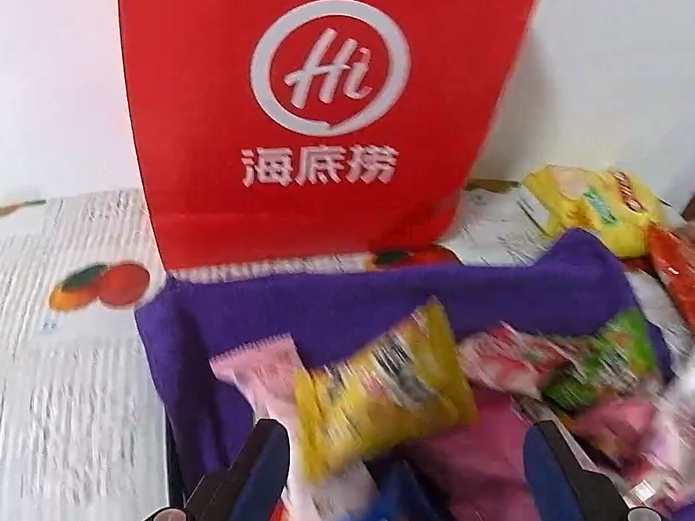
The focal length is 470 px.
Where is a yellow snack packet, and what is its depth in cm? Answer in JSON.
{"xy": [399, 390], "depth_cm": 19.7}
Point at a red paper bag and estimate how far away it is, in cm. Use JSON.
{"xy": [324, 26], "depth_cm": 19.8}
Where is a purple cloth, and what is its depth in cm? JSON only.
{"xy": [574, 287], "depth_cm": 34.6}
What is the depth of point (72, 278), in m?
0.280
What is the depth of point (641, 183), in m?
0.448
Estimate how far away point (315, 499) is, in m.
0.190
